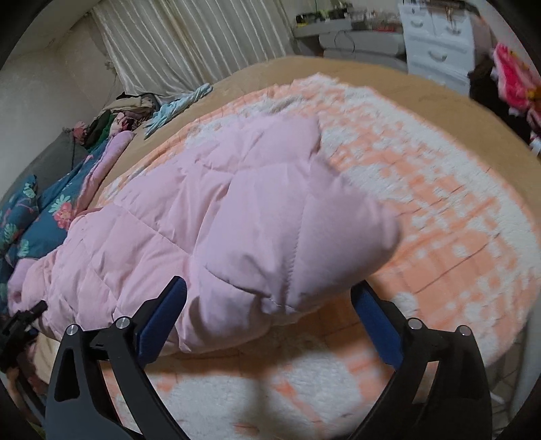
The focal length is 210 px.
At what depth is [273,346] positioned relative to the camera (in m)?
0.155

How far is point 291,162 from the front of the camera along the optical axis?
0.121 metres

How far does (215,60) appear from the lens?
1956 millimetres

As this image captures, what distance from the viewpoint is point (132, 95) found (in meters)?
1.850

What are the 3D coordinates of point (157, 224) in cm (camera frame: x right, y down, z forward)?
(-10.3, 0.2, 17.2)

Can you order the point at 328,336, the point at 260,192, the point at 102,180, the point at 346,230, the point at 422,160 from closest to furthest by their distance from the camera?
1. the point at 346,230
2. the point at 260,192
3. the point at 328,336
4. the point at 422,160
5. the point at 102,180

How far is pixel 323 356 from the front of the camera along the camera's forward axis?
13.6cm

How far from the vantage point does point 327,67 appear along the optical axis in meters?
0.639

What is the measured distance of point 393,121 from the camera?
0.927 ft

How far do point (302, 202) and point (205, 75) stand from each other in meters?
2.827

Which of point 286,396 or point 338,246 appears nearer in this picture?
point 338,246

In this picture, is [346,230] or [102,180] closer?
[346,230]

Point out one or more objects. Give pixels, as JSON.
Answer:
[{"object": "cream pleated curtains", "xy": [189, 44]}]

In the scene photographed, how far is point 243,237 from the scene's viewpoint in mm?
112

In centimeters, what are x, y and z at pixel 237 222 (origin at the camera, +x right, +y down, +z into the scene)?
(-1.8, 0.0, 11.9)

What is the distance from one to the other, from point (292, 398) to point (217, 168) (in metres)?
0.207

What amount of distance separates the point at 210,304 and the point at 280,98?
1.812ft

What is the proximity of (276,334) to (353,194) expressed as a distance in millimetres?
132
